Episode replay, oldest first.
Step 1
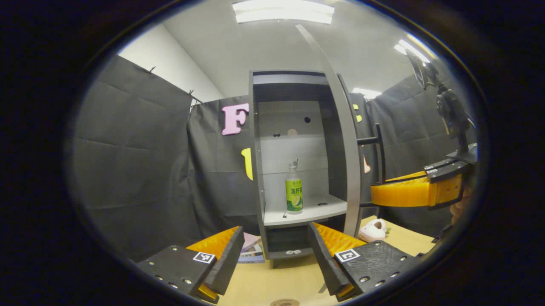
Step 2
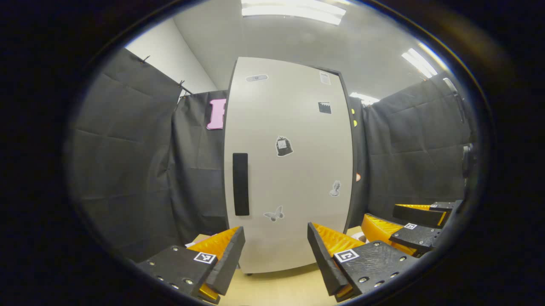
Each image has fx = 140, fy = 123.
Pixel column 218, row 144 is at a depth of 100 centimeters.
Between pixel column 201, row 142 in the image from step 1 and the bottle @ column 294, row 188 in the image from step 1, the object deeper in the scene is pixel column 201, row 142 in the image from step 1.
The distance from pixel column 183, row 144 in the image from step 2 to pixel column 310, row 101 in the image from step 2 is 101 centimeters.
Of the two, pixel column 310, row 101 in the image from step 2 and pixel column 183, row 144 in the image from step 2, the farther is pixel column 183, row 144 in the image from step 2.
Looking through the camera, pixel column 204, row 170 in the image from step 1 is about 119 centimeters away.
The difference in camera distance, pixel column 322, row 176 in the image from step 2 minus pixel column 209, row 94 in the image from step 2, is -70 centimeters.
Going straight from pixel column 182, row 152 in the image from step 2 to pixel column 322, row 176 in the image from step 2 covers 102 centimeters.
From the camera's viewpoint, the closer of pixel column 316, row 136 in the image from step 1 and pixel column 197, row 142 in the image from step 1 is pixel column 316, row 136 in the image from step 1.
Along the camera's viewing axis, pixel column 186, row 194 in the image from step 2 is 87 centimeters out.
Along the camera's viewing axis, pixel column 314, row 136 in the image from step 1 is 83 centimeters out.
